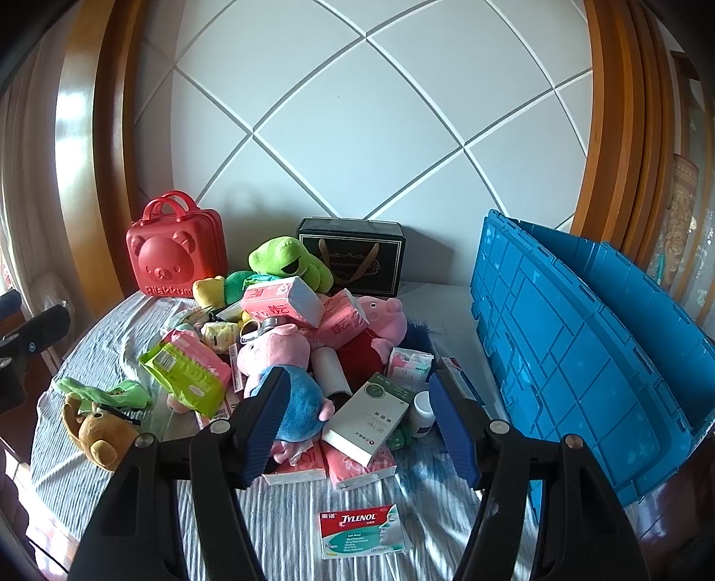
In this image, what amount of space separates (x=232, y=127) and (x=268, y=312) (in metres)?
0.59

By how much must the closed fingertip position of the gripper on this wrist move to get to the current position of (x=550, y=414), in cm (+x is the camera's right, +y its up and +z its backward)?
(24.1, -10.3, -13.2)

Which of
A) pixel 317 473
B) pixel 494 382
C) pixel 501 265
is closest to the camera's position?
pixel 317 473

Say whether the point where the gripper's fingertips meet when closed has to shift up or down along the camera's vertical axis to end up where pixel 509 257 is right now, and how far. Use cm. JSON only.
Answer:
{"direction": "up", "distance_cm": 11.4}

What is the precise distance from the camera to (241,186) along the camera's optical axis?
0.71m

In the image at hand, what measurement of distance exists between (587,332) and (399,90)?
699 mm

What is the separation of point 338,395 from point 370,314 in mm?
172

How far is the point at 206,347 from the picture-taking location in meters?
0.41

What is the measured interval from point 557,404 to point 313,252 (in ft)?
2.02

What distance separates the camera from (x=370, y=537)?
253 millimetres

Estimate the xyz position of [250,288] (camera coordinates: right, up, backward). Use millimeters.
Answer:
(-187, 25, -455)

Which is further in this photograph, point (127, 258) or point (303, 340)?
point (127, 258)

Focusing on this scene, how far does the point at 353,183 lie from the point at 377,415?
1.991 ft

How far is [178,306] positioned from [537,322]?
81.4cm

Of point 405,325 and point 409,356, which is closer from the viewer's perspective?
point 409,356

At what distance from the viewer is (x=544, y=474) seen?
2.39 inches

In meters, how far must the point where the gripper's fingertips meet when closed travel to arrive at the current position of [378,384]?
0.29

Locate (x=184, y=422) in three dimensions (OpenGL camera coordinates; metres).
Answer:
(-0.301, -0.209, -0.377)

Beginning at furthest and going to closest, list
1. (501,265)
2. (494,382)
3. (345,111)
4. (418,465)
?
(345,111) → (494,382) → (501,265) → (418,465)

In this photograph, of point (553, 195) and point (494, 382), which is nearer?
point (494, 382)

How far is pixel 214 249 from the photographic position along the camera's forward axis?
63.9 cm

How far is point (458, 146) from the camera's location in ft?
2.10

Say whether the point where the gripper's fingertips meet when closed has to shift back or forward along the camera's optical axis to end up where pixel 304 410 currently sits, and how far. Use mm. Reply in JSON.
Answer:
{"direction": "forward", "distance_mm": 175}

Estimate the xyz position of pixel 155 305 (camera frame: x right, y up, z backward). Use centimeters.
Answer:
(-59.0, -0.7, -64.8)

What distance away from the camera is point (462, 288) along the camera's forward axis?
2.733ft

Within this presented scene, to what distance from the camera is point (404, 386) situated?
1.423ft

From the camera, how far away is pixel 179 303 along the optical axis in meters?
0.66
